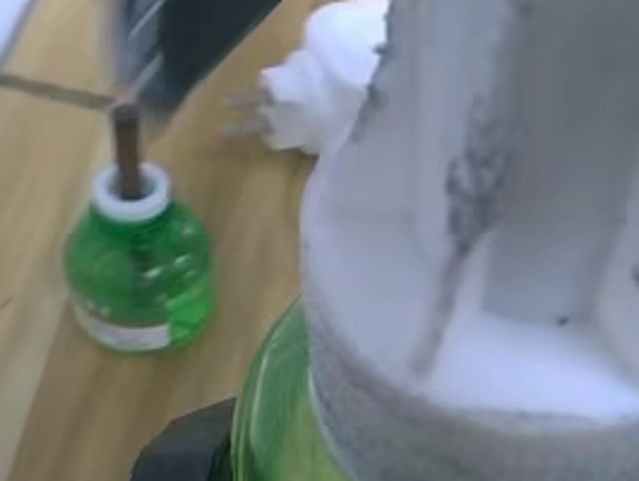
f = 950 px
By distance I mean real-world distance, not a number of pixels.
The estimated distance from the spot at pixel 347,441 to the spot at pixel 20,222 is 0.322 metres.
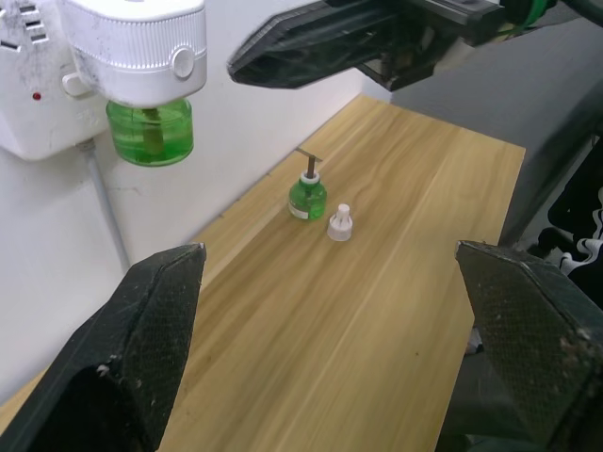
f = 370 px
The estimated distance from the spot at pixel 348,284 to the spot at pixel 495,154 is 0.389 metres.
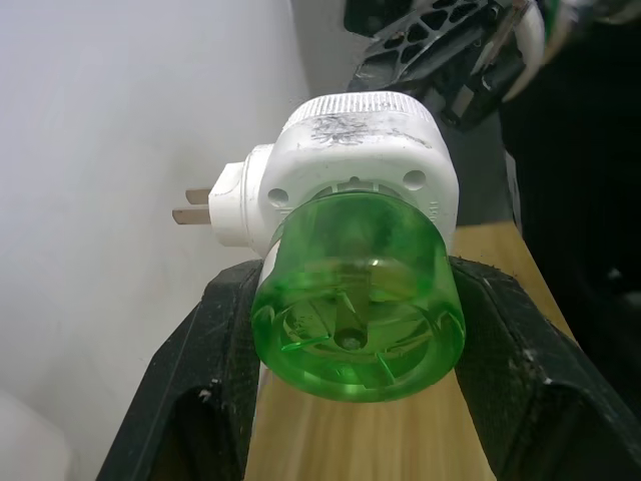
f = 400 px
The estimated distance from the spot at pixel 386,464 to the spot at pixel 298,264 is 0.296 metres.
